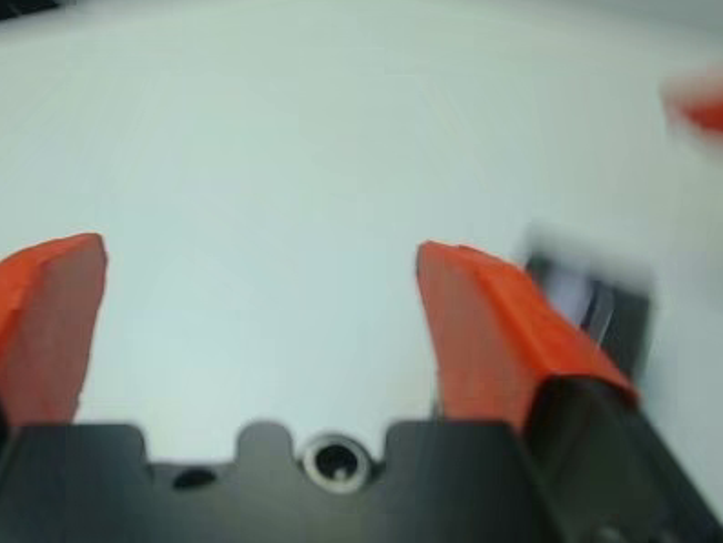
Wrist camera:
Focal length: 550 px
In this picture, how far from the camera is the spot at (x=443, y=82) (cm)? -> 58.6 centimeters.
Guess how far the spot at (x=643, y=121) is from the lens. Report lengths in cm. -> 55.1 centimeters.
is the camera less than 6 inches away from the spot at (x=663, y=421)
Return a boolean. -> False
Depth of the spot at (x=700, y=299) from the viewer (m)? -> 0.320 meters.
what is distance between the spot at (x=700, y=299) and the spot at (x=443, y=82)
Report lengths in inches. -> 13.7 inches.
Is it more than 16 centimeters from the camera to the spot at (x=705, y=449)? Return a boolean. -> True
